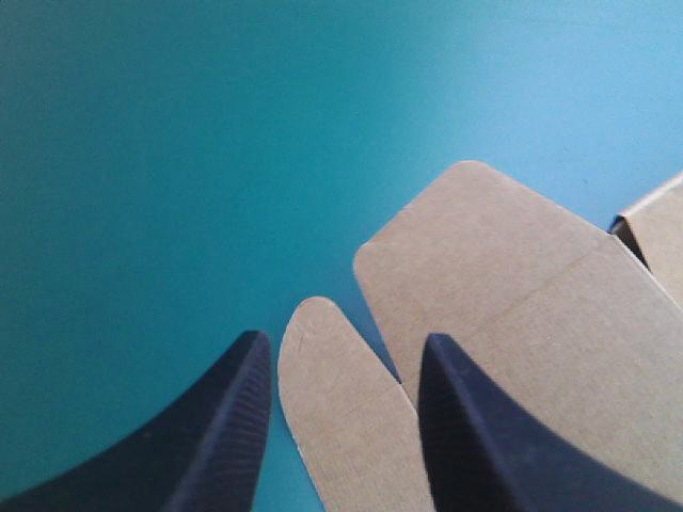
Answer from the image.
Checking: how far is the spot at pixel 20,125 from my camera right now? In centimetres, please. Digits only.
58.7
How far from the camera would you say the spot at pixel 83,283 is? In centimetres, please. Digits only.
50.8
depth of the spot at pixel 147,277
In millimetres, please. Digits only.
500
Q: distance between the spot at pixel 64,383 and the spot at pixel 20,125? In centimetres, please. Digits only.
29.7
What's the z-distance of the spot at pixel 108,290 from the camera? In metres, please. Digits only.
0.502
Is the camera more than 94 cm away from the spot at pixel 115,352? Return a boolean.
false
